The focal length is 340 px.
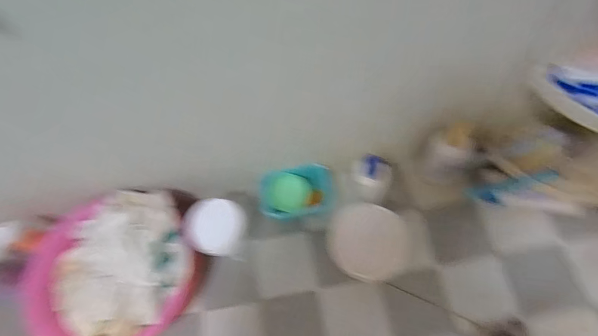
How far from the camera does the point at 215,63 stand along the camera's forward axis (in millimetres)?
868

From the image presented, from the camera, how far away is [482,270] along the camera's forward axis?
2.854 ft

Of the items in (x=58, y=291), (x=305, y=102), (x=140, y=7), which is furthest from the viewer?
(x=305, y=102)

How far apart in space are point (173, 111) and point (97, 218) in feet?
1.088

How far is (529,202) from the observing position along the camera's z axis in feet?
2.758

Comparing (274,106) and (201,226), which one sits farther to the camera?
(274,106)

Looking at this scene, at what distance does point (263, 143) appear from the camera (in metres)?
1.024

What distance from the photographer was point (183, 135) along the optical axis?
0.840 meters

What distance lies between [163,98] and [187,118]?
8.1 centimetres

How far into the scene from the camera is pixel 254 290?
895 mm

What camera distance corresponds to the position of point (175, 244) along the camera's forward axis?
785 millimetres

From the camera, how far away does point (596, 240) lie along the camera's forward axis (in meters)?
0.804

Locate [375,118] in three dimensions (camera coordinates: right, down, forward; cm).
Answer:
(24.9, -16.2, 111.4)

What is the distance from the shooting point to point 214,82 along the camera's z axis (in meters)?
0.873

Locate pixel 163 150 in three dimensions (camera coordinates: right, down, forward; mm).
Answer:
(-323, -42, 814)

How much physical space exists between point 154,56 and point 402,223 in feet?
2.153

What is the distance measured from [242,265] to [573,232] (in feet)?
2.652

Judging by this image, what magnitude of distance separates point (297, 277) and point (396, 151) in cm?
51.0

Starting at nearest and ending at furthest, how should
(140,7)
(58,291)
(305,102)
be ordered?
(140,7), (58,291), (305,102)

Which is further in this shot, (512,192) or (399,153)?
(399,153)

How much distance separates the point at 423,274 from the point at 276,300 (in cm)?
37.2

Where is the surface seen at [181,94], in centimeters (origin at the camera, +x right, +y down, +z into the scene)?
(-27.7, -17.4, 80.7)

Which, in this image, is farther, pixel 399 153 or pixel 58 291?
pixel 399 153
